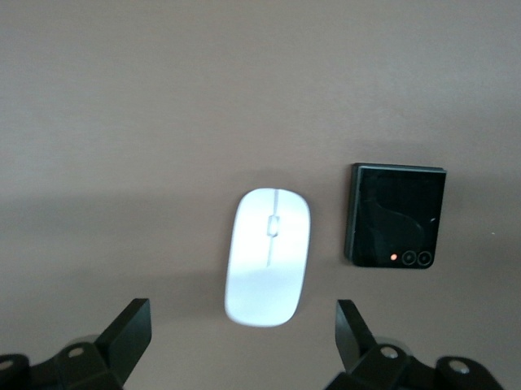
Is the phone's width bigger than 11 centimetres? -> No
Depth of the phone from the viewer, in centimeters? -> 24.7 centimetres
From where this photo was taken, how far away is the mouse, in centimeters? -> 23.4 centimetres
